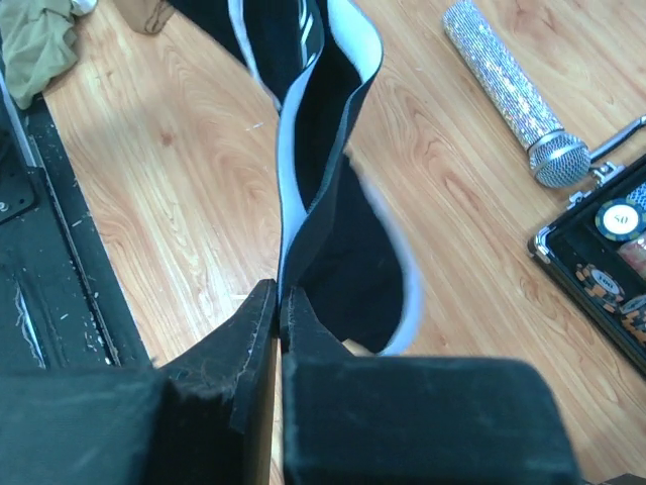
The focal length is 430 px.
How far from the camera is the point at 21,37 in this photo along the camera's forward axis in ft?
1.678

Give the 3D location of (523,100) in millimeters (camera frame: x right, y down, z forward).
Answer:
(199, -142, 441)

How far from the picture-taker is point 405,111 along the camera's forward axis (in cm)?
48.8

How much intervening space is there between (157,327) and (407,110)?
1.170ft

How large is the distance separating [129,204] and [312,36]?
37.7 centimetres

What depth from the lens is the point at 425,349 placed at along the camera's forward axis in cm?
41.5

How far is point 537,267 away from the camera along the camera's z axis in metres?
0.431

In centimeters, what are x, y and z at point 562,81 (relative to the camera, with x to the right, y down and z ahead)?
(26.3, -17.7, 48.6)

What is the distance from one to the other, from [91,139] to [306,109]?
0.439 meters

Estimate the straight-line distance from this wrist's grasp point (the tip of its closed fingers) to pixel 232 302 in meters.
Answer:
0.303

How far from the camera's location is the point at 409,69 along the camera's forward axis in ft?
1.651

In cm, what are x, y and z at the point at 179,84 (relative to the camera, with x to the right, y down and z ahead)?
(-17.6, -19.4, 51.8)

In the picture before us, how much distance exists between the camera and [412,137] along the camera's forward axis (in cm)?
47.8

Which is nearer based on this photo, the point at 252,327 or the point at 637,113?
the point at 252,327

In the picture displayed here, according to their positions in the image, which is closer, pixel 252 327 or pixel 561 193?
pixel 252 327

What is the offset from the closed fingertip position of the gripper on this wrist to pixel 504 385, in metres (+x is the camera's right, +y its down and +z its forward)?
(0.029, -0.006, -0.114)

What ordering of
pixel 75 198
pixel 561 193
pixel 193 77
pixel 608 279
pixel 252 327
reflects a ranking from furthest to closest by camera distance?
pixel 193 77
pixel 75 198
pixel 561 193
pixel 608 279
pixel 252 327

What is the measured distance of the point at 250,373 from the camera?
75mm

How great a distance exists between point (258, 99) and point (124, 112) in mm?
167

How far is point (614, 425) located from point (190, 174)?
477 mm

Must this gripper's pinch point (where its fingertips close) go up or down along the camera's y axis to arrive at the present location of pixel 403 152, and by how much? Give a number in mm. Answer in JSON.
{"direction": "up", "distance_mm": 115}

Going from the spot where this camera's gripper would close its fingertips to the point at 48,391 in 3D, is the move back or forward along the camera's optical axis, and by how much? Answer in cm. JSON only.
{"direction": "back", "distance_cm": 11.7}

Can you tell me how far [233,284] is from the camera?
44.4 cm

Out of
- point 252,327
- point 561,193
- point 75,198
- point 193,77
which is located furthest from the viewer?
point 193,77

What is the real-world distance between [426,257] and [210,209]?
23.4 centimetres

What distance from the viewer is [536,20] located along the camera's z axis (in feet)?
1.676

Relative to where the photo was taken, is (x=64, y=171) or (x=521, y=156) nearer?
(x=521, y=156)
